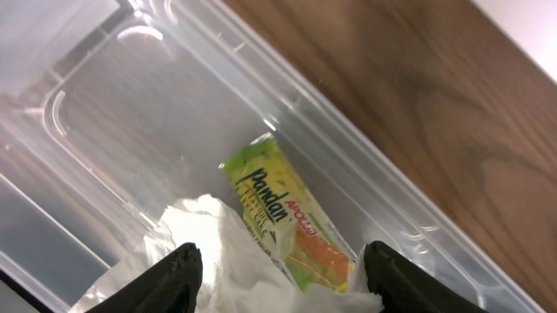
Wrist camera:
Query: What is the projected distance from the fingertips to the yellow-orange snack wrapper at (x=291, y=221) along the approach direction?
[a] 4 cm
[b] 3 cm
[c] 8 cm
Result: [c]
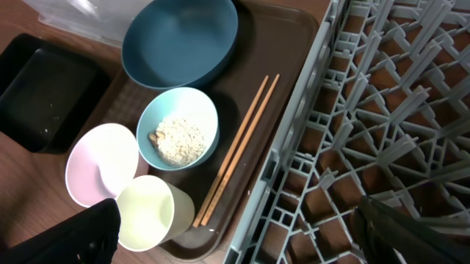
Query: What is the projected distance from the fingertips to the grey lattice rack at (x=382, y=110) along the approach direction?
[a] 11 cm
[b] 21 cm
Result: [b]
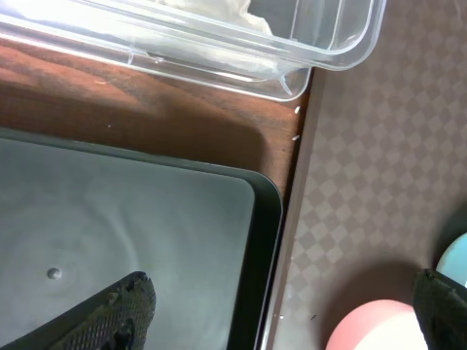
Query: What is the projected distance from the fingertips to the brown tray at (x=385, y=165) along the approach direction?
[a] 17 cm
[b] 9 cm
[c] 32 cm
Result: [a]
